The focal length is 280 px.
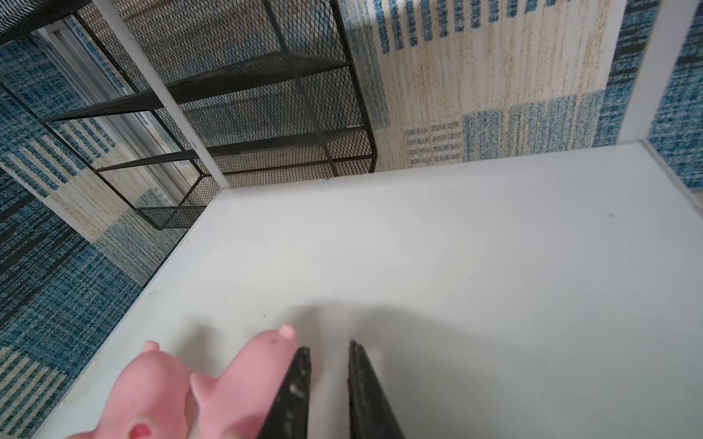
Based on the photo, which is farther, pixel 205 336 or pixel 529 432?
pixel 205 336

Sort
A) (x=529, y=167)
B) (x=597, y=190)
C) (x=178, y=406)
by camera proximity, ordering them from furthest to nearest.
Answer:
(x=529, y=167) > (x=597, y=190) > (x=178, y=406)

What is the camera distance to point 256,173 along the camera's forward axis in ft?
1.467

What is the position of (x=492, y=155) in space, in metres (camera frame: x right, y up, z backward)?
(0.175, 0.076, -0.365)

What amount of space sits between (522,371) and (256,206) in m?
0.185

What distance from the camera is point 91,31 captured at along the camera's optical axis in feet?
1.044

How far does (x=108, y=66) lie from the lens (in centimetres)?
37.1

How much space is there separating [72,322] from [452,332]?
0.531 metres

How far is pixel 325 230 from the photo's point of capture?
175 mm

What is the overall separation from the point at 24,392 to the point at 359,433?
0.526 m

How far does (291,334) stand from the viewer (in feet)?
0.360

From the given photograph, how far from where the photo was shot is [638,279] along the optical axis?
11.2 centimetres

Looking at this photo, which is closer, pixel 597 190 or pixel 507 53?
pixel 597 190

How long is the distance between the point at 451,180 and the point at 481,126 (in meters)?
0.212

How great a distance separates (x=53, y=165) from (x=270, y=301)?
0.449m

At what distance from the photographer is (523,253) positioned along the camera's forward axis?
0.427ft

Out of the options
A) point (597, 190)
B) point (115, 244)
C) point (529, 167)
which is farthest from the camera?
point (115, 244)

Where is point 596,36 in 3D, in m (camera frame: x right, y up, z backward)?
(0.223, 0.157, -0.270)

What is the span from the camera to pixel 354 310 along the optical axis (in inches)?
5.25

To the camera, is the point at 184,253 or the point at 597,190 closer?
the point at 597,190

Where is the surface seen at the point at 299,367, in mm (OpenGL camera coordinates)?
(-16, -40, -83)

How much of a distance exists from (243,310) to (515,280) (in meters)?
0.131

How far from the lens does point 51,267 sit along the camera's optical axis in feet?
1.190
